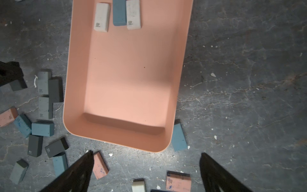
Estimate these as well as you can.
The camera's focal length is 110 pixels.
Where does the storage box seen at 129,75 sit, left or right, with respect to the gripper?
The lateral correction needed for the storage box seen at 129,75 is to the left.
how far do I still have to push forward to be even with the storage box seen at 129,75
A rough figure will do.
In the gripper's forward direction, the gap from the tips to the storage box seen at 129,75 measures 14 cm.
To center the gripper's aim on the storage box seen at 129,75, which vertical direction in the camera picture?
From the wrist cam's viewpoint, getting the tool on the storage box seen at 129,75 means going up.
